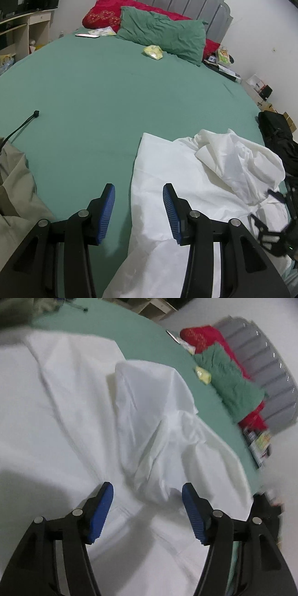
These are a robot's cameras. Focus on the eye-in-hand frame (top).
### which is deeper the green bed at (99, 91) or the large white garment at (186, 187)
The green bed, I'd say.

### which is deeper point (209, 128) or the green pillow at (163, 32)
The green pillow at (163, 32), I'd say.

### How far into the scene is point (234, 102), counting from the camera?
Roughly 61.2 cm from the viewpoint.

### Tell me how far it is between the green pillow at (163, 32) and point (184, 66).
approx 32.3 cm

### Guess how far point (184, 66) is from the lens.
Roughly 67.2 cm from the viewpoint.

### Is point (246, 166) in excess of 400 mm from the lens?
no

